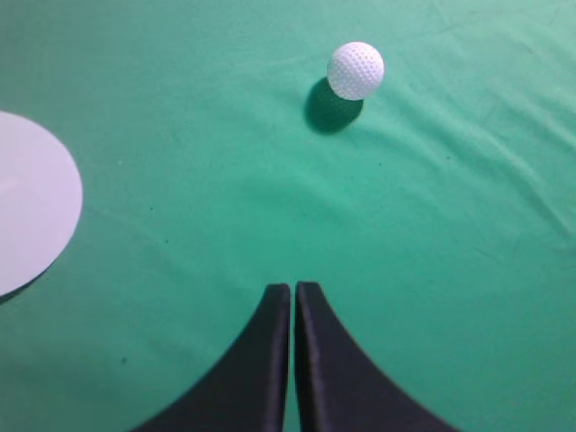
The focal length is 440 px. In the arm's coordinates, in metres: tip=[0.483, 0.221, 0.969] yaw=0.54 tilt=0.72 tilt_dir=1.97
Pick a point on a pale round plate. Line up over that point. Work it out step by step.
Pale round plate: at (28, 211)
Spot straight below the gripper: (260, 342)
Gap right in the image: about -0.144 m
Gap up in the image: about 0.073 m
Image right, in the arm's axes = (cos(yaw), sin(yaw)) = (cos(0.54), sin(0.54)) = (0.858, 0.514)
Image up, in the arm's axes = (-sin(yaw), cos(yaw)) = (-0.514, 0.858)
Move = gap right * image right + gap up * image up = -0.144 * (0.858, 0.514) + 0.073 * (-0.514, 0.858) = (-0.161, -0.011) m
Target = tip + move = (0.483, 0.221) + (-0.161, -0.011) = (0.322, 0.210) m
Distance to move = sqrt((-0.161)^2 + (-0.011)^2) = 0.161 m
Lined up before moving (within 0.02 m)? 0.161 >= 0.02, so no
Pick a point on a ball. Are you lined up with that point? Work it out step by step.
Ball: at (355, 69)
Spot straight below the gripper: (260, 342)
Gap right in the image: about 0.057 m
Gap up in the image: about 0.172 m
Image right, in the arm's axes = (cos(yaw), sin(yaw)) = (cos(0.54), sin(0.54)) = (0.858, 0.514)
Image up, in the arm's axes = (-sin(yaw), cos(yaw)) = (-0.514, 0.858)
Move = gap right * image right + gap up * image up = 0.057 * (0.858, 0.514) + 0.172 * (-0.514, 0.858) = (-0.040, 0.177) m
Target = tip + move = (0.483, 0.221) + (-0.040, 0.177) = (0.443, 0.398) m
Distance to move = sqrt((-0.040)^2 + 0.177^2) = 0.181 m
Lined up (within 0.02 m)? 0.181 >= 0.02, so no
